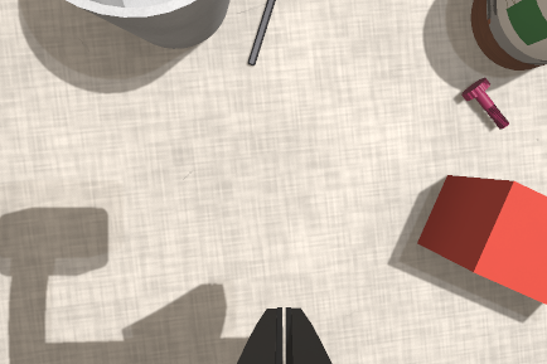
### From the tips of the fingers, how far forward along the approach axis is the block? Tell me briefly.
38 millimetres in the pointing direction.

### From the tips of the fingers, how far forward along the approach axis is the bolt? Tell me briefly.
106 millimetres in the pointing direction.

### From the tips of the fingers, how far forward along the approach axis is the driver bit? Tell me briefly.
119 millimetres in the pointing direction.

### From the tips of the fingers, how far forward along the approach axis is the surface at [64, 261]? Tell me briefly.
70 millimetres in the pointing direction.

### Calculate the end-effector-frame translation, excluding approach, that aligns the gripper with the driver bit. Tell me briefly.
Roughly 7 millimetres left and 99 millimetres up.

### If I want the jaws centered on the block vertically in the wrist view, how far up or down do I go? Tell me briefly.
Estimate: 6 millimetres up.

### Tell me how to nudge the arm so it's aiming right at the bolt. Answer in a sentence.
Move the gripper 108 millimetres right and 52 millimetres up.

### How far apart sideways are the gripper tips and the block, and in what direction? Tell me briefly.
Close to 101 millimetres right.

